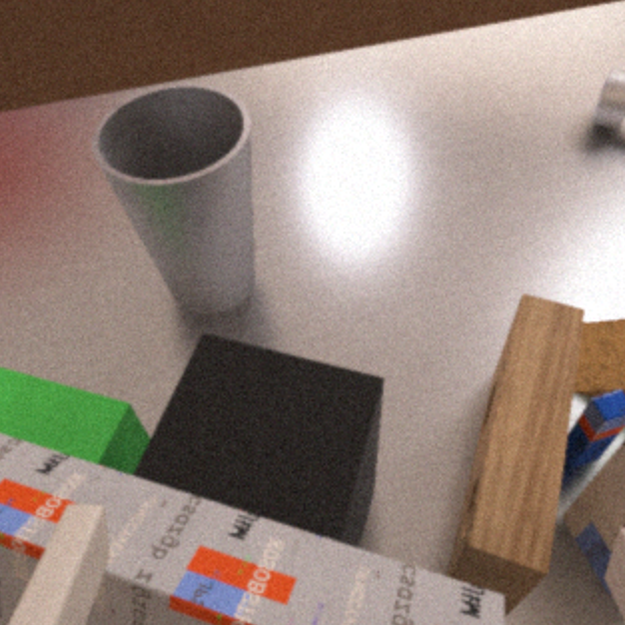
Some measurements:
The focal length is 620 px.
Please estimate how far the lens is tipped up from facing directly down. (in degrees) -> 36 degrees
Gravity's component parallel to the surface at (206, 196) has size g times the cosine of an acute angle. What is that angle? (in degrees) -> 6 degrees
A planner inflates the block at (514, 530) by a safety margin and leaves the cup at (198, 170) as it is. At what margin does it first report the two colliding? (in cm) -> 13.7 cm
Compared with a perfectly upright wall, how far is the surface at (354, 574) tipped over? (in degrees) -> 61 degrees
